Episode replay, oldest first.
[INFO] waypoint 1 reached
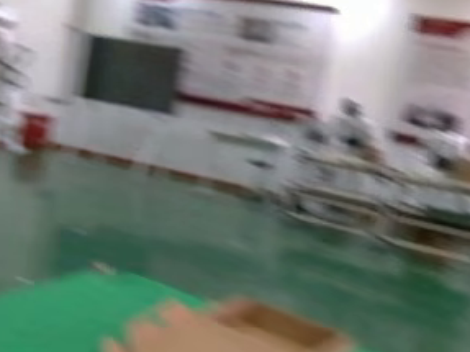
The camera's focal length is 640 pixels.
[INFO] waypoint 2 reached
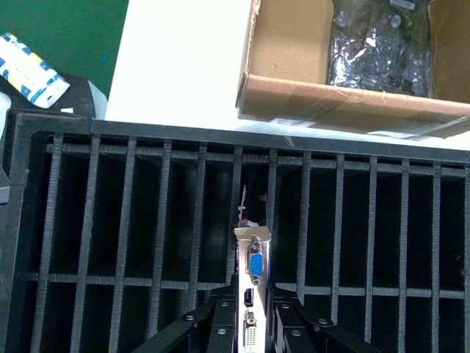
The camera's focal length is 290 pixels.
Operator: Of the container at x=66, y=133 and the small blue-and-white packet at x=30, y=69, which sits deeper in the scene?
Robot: The small blue-and-white packet.
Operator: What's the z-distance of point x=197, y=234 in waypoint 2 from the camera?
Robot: Approximately 31 centimeters.
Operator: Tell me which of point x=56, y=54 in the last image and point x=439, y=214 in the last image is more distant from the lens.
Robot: Point x=56, y=54 in the last image.
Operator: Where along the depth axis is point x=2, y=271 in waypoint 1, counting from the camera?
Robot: Approximately 356 centimeters.
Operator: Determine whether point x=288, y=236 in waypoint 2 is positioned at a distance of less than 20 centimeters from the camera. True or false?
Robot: False.
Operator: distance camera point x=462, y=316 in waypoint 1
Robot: Approximately 441 centimeters.
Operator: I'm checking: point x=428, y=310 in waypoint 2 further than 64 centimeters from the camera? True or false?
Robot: False.
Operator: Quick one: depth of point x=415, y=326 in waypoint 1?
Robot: Approximately 398 centimeters.
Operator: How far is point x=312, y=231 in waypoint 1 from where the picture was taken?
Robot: Approximately 645 centimeters.
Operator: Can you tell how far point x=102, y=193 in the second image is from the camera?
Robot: Approximately 32 centimeters.
